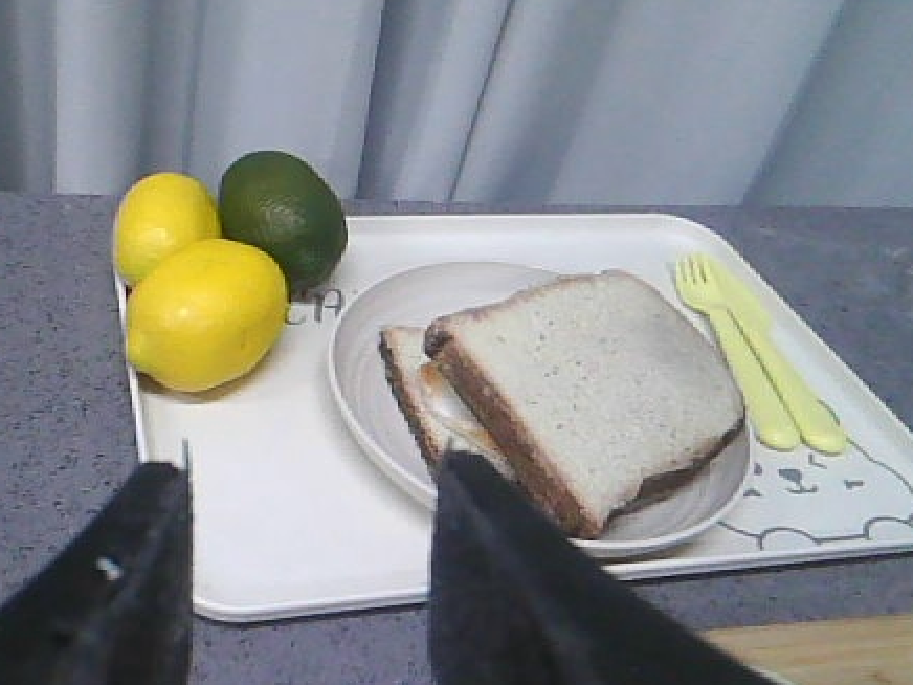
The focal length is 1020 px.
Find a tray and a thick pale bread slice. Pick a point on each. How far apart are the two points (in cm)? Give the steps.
Tray: at (304, 533), depth ~ 42.2 cm
Thick pale bread slice: at (593, 382), depth ~ 45.0 cm
Gap in the image plane ~ 13.9 cm
Depth gap = 45.0 - 42.2 = 2.8 cm
Straight-line distance = sqrt(gap in the image plane**2 + depth gap**2) = sqrt(13.9**2 + 2.8**2) = 14.2 cm
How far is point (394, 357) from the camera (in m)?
0.488
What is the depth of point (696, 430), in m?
0.452
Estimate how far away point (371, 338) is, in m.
0.535
